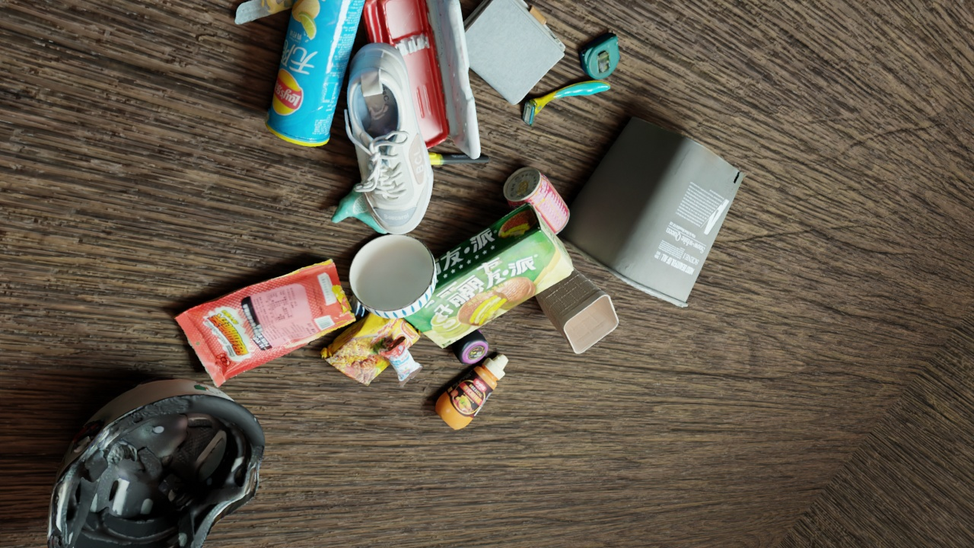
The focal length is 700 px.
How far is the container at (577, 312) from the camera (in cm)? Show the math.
Endpoints: (560, 281), (603, 338)
Actual size ≈ 11.7 cm
Size in the image = √((603 - 560)² + (338 - 281)²) = 71 px
Depth = focal length × actual size / size in the image = 700 × 11.7 / 71 = 115.4 cm
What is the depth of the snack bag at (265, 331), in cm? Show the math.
Endpoints: (194, 352), (340, 282)
Actual size ≈ 21.1 cm
Size in the image = √((340 - 194)² + (352 - 282)²) = 162 px
Depth = focal length × actual size / size in the image = 700 × 21.1 / 162 = 91.2 cm
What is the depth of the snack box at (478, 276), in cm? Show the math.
Endpoints: (410, 324), (554, 233)
Actual size ≈ 24.6 cm
Size in the image = √((554 - 410)² + (324 - 233)²) = 170 px
Depth = focal length × actual size / size in the image = 700 × 24.6 / 170 = 101.3 cm
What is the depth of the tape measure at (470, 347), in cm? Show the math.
Endpoints: (456, 358), (486, 339)
Actual size ≈ 5.7 cm
Size in the image = √((486 - 456)² + (358 - 339)²) = 36 px
Depth = focal length × actual size / size in the image = 700 × 5.7 / 36 = 110.8 cm
